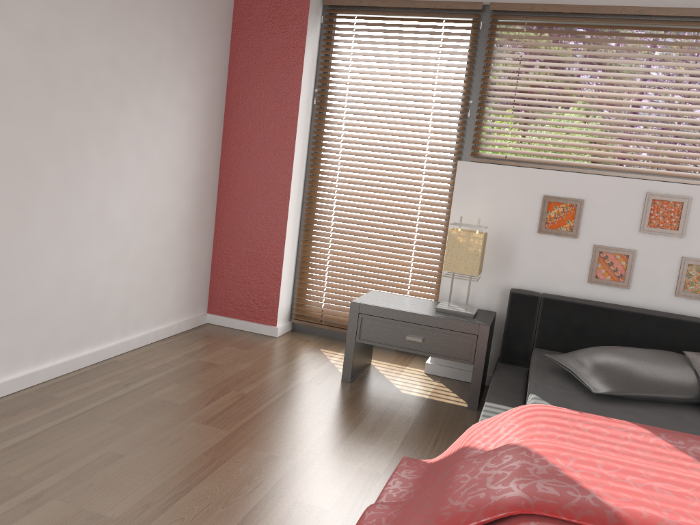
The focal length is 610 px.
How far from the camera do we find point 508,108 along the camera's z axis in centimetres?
343

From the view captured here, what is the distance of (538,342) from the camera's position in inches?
121

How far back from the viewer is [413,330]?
9.84 feet

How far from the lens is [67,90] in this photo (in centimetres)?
256

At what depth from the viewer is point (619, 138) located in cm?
334

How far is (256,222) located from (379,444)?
5.98ft

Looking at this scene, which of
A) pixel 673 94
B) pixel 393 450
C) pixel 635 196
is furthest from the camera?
pixel 673 94

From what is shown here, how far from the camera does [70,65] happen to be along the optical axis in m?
2.56

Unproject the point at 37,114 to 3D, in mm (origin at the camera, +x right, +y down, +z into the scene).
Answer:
(-1255, -595, 2437)

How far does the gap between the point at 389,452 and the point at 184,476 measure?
0.79 meters

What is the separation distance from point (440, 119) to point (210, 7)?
1.47 metres

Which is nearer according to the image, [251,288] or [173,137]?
[173,137]

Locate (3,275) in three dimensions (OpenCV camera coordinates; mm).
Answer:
(-1371, 53, 2395)

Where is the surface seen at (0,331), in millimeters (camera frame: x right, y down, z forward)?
(-1398, 277, 2424)

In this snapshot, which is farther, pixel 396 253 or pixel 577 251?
pixel 396 253

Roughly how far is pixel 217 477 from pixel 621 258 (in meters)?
2.23

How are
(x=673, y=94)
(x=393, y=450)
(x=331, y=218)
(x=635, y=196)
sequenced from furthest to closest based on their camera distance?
(x=331, y=218), (x=673, y=94), (x=635, y=196), (x=393, y=450)

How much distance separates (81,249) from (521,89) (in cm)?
246

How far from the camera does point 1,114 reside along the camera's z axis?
2276mm

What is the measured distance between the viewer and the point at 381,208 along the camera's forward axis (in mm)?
3730

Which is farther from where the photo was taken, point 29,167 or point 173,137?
point 173,137

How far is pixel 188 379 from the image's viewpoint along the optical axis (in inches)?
114

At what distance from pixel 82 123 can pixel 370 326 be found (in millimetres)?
1638
